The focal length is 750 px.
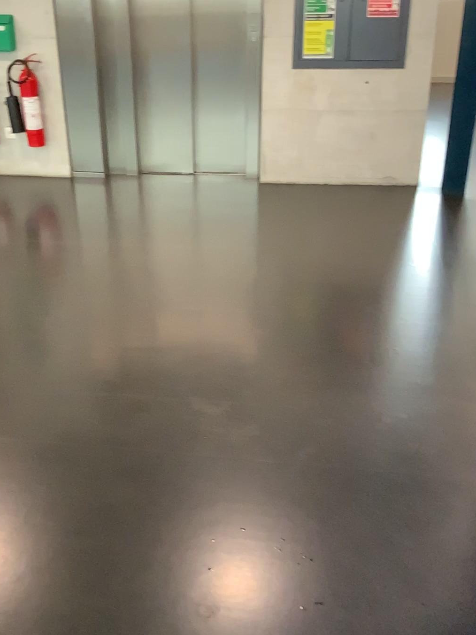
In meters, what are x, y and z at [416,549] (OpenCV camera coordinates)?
(0.52, 0.68, 2.20)

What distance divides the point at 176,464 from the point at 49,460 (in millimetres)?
445

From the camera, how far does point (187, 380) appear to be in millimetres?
3110

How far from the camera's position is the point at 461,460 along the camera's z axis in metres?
2.59

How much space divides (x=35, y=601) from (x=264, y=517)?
2.39 ft

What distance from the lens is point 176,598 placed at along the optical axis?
201cm

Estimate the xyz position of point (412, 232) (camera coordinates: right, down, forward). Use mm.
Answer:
(1104, -538, 4814)

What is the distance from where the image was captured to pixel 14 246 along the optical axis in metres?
4.61

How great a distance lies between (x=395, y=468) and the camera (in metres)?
2.56

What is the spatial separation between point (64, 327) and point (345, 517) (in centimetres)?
180

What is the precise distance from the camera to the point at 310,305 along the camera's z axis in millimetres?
3782

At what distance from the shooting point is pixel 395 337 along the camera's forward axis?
11.4 feet

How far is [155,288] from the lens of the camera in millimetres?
3998

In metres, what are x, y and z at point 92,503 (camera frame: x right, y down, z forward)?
(-0.47, 0.60, 2.38)

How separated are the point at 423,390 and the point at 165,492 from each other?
118 centimetres

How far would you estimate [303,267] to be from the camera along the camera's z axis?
4.27m
